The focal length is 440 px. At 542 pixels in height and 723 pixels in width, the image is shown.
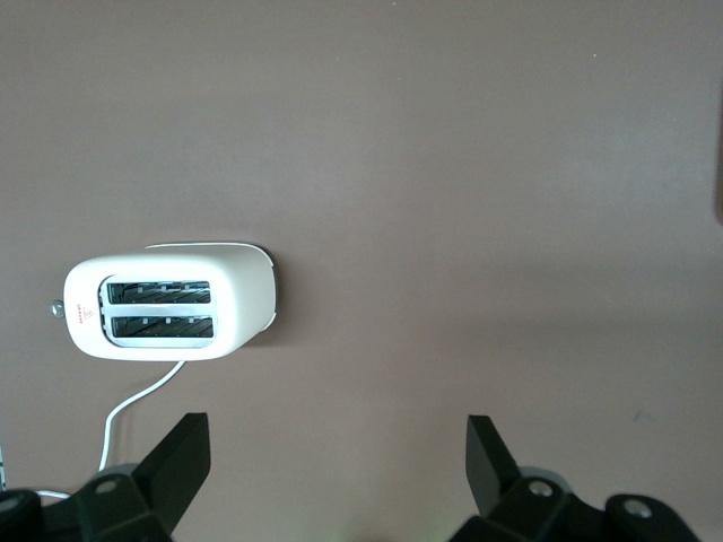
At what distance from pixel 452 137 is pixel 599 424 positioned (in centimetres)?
47.0

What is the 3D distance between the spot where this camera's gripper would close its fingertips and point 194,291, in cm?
45.3

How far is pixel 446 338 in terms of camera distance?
25.38 inches

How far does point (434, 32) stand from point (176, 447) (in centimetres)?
61.6

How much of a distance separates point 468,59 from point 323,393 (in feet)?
1.718

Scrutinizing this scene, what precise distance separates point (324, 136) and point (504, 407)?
47.6 cm

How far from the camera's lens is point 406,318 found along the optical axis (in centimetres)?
64.6

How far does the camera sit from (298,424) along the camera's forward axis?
685 millimetres

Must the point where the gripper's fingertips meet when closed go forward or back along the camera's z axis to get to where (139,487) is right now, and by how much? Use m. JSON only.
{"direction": "back", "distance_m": 0.047}

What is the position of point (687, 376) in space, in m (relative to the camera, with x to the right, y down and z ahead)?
(0.461, 0.144, 0.620)

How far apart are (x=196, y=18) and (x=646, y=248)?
710mm

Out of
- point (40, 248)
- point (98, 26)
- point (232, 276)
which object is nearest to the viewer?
point (232, 276)

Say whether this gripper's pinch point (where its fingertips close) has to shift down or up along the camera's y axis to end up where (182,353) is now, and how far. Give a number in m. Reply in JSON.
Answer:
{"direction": "down", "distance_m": 0.033}

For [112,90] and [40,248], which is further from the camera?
[40,248]

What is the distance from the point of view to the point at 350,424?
677mm

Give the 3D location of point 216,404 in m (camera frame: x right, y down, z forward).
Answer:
(-0.236, 0.205, 0.694)

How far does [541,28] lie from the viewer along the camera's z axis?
0.576 metres

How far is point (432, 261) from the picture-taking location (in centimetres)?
63.2

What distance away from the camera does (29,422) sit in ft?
2.391

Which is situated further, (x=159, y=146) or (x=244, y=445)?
(x=244, y=445)

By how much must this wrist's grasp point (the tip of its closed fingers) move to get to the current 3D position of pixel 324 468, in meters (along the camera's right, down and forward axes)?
(-0.053, 0.242, 0.526)

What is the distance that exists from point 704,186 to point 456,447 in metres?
0.503

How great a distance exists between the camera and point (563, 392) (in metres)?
0.640

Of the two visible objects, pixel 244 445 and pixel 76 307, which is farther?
pixel 244 445

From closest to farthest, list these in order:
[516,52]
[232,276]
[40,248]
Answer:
1. [232,276]
2. [516,52]
3. [40,248]

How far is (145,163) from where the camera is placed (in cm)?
65.0

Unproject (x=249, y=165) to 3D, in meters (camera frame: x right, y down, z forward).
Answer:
(-0.169, -0.161, 0.637)
